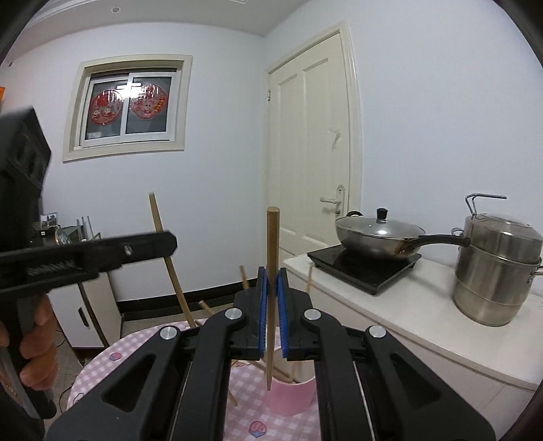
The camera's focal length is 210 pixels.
In camera coordinates, the spot at pixel (281, 214) has a depth of 5.2 feet.
Seen from the camera, the spot at pixel (167, 198) lies at a depth of 4.7 feet.
The camera is separated from the spot at pixel (330, 163) by 3.6 feet.
